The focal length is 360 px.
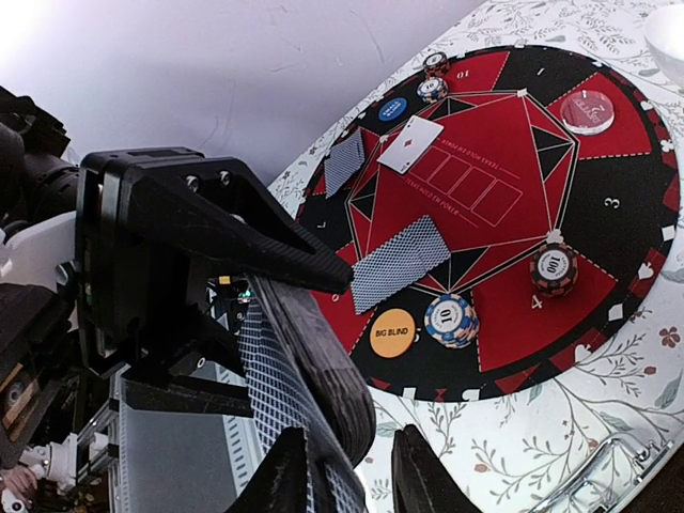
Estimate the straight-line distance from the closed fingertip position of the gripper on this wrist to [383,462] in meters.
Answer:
0.23

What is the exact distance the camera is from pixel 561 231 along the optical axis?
0.28 meters

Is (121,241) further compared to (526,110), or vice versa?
(526,110)

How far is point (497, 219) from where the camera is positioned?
0.33 metres

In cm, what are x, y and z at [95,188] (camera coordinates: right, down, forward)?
(-8.6, -2.3, 10.4)

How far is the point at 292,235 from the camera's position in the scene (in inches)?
5.23

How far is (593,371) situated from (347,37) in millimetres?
617

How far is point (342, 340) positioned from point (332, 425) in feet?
0.99

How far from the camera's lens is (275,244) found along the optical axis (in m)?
0.11

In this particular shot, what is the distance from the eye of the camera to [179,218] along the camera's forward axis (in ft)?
0.34

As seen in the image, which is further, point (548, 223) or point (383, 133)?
point (383, 133)

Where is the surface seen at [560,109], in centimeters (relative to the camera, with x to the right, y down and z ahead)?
(23.9, -16.0, 33.1)

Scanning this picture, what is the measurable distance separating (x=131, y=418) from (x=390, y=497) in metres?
0.58

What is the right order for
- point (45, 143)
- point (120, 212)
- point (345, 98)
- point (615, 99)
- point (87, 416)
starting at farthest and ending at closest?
point (87, 416)
point (345, 98)
point (615, 99)
point (45, 143)
point (120, 212)

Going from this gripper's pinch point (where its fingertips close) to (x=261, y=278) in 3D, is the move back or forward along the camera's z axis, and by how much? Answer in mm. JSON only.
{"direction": "forward", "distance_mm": 20}

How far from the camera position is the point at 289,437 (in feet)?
0.27

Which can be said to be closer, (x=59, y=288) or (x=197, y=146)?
(x=59, y=288)

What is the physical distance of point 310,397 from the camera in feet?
0.27

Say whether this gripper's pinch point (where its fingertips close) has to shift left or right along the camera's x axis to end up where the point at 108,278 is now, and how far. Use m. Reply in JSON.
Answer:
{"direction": "left", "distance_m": 0.086}

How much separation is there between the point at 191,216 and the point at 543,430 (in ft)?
0.87

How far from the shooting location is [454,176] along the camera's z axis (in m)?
0.39

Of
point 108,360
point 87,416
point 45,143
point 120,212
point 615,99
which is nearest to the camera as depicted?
point 120,212

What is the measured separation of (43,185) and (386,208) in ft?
1.16

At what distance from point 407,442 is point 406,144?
0.43 meters

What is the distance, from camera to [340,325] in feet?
1.27

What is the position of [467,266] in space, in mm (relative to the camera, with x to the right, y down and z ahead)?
(115, 11, 326)

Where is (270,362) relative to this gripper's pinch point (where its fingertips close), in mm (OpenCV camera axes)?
(-23, -20, 12)
